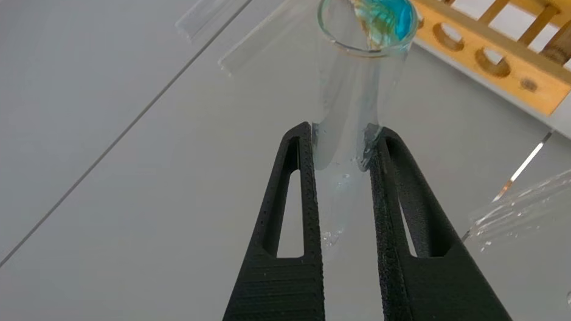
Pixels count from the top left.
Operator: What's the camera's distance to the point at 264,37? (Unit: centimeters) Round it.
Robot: 51
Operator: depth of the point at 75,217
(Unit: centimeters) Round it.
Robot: 53
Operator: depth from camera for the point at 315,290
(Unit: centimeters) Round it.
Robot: 8
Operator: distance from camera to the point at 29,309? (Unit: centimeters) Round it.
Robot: 51
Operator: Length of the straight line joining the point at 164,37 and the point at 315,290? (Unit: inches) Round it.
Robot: 22
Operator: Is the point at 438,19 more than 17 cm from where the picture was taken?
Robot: yes
